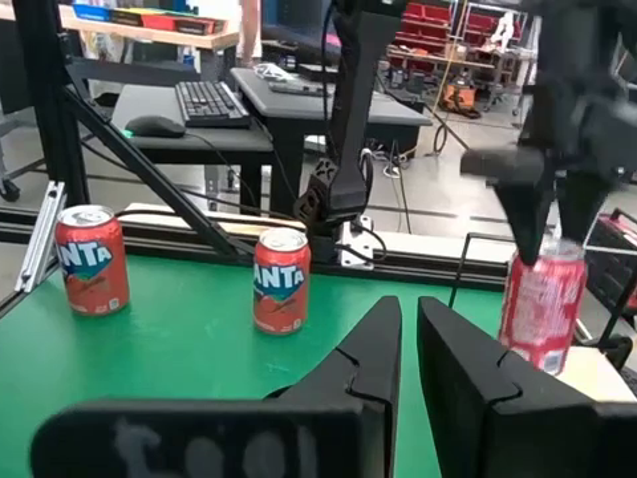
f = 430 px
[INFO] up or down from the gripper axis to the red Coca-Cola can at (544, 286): down
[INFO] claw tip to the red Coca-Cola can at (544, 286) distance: 0.28 m
